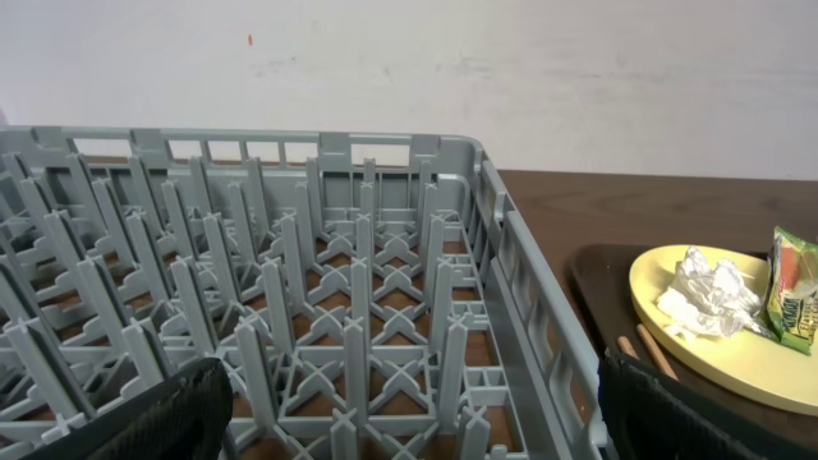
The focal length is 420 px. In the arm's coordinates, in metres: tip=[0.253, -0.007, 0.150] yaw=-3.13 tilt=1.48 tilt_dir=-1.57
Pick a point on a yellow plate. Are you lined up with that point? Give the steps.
Yellow plate: pixel (750, 364)
Spot straight below the gripper: below the picture
Error right in the picture ~ 0.266 m
Error up in the picture ~ 0.148 m
Picture right, in the arm's axes = (cos(yaw), sin(yaw)) = (cos(-3.13), sin(-3.13)) = (-1.000, -0.012)
Picture up, in the arm's axes = (-sin(yaw), cos(yaw)) = (0.012, -1.000)
Move = error right * picture right + error up * picture up = 0.266 * (-1.000, -0.012) + 0.148 * (0.012, -1.000) = (-0.264, -0.151) m
Target = tip + move = (0.253, -0.007) + (-0.264, -0.151) = (-0.011, -0.158) m
Distance to move = sqrt((-0.264)**2 + (-0.151)**2) = 0.304 m
Lined up (within 0.02 m)? 0.304 >= 0.02, so no
